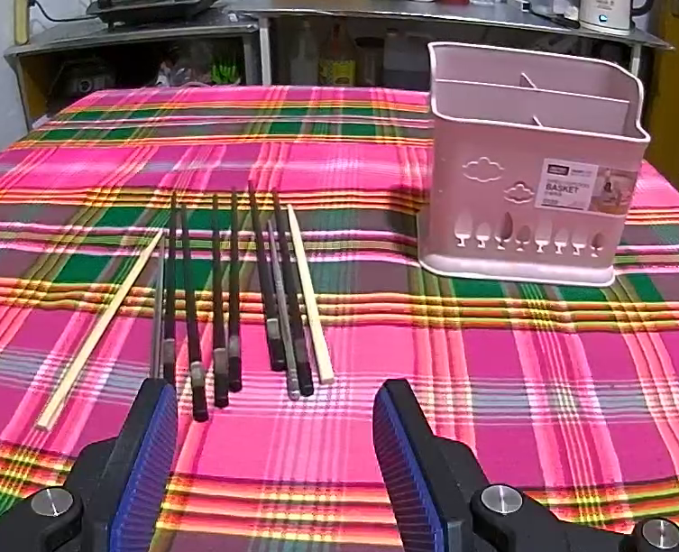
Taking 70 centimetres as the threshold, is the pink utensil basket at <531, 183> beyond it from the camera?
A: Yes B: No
B
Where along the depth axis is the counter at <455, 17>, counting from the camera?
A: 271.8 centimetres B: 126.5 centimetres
B
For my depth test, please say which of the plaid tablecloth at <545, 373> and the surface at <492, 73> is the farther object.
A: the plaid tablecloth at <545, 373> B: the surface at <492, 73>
B
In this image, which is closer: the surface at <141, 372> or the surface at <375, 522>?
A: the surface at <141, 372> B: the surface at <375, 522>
B
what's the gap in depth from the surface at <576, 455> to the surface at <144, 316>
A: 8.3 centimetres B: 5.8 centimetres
A
